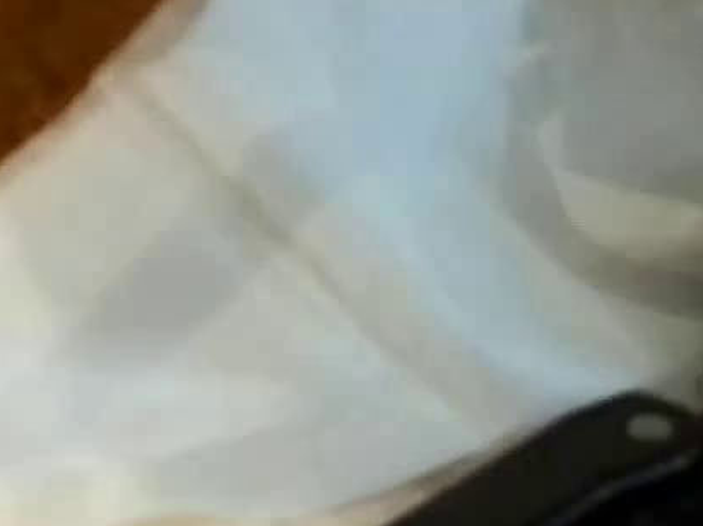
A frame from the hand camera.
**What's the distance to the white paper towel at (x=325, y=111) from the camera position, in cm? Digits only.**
14.7

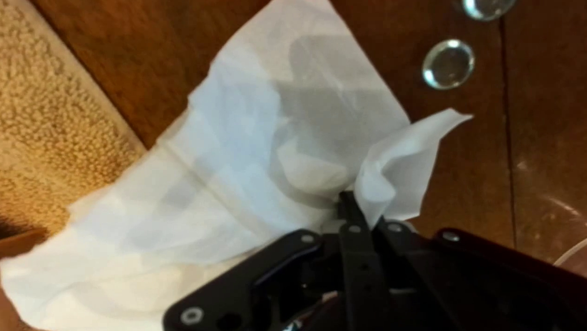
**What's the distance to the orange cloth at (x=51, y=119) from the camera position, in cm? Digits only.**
12.5

